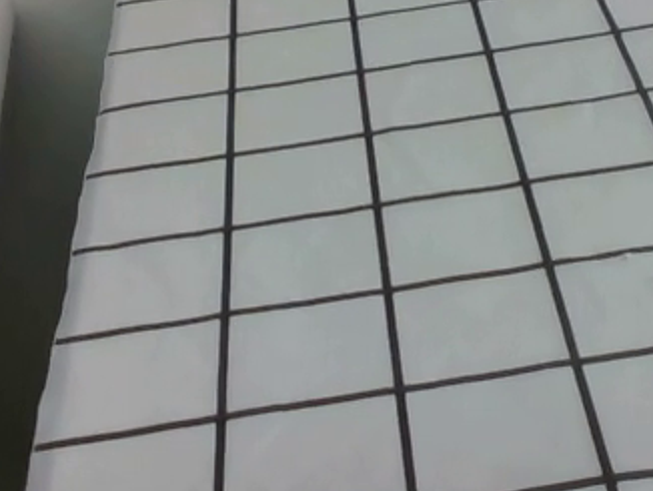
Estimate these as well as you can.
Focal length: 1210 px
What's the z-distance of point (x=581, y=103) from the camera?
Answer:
44.5 centimetres
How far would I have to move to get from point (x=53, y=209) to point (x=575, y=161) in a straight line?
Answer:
38.2 centimetres
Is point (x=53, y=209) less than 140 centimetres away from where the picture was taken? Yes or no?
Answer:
yes
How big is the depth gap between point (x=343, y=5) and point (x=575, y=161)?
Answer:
11.2 centimetres
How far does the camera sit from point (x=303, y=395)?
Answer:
35.5 centimetres
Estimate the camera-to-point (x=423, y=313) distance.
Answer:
37.3 centimetres
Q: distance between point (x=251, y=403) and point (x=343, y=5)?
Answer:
23.3 centimetres
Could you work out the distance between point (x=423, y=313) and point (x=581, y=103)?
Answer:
12.2 centimetres
